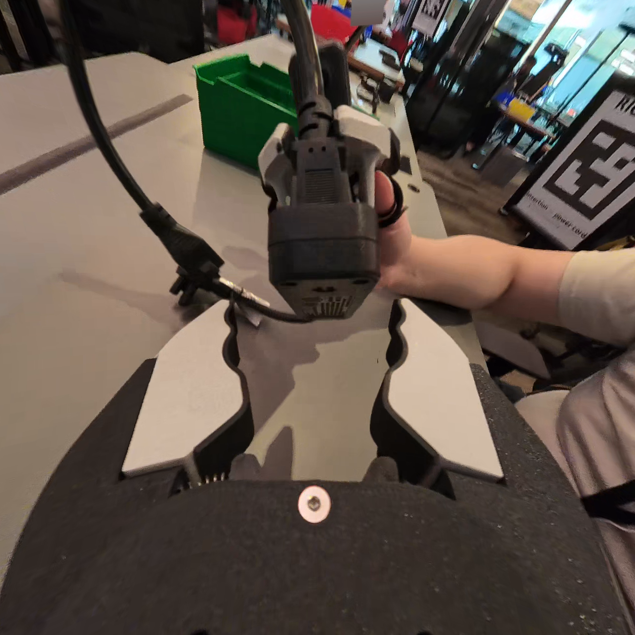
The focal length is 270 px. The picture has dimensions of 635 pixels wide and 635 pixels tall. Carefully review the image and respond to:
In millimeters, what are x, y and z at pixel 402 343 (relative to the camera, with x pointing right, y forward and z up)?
(31, 97, -9)

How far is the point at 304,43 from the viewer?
105mm

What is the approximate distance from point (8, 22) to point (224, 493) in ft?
11.547

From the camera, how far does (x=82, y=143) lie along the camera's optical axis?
35.1 cm

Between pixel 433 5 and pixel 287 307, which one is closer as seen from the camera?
pixel 287 307

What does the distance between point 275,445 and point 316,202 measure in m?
0.188

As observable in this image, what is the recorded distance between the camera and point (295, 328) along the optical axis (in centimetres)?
29.0

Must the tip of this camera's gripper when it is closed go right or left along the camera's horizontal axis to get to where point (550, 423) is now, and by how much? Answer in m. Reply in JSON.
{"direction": "right", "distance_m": 0.318}

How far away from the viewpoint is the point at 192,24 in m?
1.122

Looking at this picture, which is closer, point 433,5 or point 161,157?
point 161,157

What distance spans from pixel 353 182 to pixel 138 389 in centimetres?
13.9

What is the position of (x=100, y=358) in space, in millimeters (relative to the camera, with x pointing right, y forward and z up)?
(-169, 207, -32)

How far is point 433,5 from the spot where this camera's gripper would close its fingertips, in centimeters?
305.1

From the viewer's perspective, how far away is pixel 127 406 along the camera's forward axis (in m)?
0.071

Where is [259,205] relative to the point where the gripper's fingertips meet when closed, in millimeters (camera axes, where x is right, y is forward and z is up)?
(-87, 257, 160)

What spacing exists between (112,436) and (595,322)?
459 mm

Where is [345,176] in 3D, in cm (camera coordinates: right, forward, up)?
(1.0, 9.5, 5.0)

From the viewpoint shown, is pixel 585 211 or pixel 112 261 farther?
pixel 585 211

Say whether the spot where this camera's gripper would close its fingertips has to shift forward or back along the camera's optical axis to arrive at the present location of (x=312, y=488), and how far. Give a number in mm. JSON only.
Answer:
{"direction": "back", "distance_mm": 92}

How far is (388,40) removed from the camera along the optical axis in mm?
2934

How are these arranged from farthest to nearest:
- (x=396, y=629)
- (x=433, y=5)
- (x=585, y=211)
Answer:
(x=433, y=5) > (x=585, y=211) > (x=396, y=629)

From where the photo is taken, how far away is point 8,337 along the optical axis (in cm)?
19.5

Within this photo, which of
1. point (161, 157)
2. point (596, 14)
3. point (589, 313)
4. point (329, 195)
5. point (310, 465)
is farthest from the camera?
point (596, 14)

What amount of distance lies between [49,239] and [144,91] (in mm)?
425

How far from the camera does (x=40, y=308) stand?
8.44 inches

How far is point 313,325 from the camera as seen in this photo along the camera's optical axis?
0.984 ft

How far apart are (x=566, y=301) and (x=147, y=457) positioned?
43.4 cm
